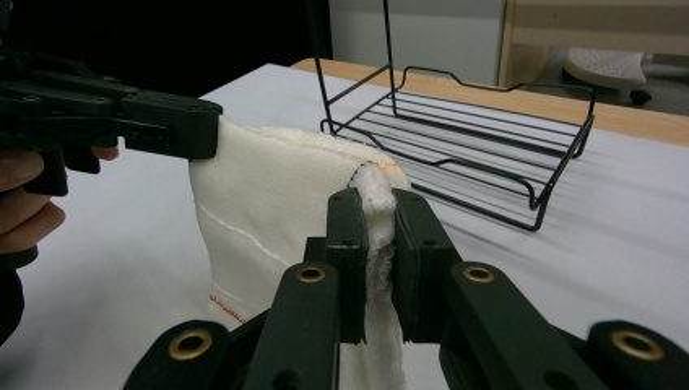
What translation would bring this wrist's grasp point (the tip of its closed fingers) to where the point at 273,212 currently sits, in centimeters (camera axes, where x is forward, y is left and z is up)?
(4.8, 4.1, -0.1)

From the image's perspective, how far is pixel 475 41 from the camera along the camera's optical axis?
54.16 inches

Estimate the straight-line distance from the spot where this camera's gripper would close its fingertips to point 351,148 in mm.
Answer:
29

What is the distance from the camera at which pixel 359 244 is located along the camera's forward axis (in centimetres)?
7.5

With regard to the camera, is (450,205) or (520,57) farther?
(520,57)

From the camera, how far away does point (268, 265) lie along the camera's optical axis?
0.168 metres

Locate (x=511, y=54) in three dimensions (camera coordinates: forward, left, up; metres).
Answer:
(1.379, -0.657, 0.551)

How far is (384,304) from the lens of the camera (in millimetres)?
95

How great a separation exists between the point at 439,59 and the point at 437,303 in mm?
1608

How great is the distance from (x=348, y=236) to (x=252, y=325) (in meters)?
0.027

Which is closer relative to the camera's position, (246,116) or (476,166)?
(476,166)

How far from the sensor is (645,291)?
0.689 feet

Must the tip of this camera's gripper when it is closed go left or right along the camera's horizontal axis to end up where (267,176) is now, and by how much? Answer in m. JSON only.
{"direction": "left", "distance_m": 0.043}

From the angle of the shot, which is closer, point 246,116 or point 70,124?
point 70,124

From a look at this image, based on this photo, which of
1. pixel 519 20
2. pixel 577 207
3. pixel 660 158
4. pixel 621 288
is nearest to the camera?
pixel 621 288

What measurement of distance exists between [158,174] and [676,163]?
0.506 meters

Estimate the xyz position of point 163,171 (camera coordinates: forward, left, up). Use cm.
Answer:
(41.4, 21.2, 2.7)

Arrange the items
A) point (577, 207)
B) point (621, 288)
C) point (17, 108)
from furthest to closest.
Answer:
point (577, 207), point (621, 288), point (17, 108)

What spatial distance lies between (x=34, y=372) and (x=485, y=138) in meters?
0.411

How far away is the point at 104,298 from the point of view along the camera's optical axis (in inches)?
10.83

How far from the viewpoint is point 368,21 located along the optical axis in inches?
62.04

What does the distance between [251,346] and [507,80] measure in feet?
5.333

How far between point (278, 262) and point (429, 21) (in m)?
1.531

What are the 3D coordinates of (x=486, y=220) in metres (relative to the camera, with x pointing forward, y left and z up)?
(0.276, -0.112, -0.020)

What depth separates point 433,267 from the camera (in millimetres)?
75

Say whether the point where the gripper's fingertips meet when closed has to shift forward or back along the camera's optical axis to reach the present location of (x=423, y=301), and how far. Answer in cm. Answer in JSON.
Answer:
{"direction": "back", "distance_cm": 3.5}

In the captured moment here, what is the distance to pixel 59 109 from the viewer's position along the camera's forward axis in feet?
0.467
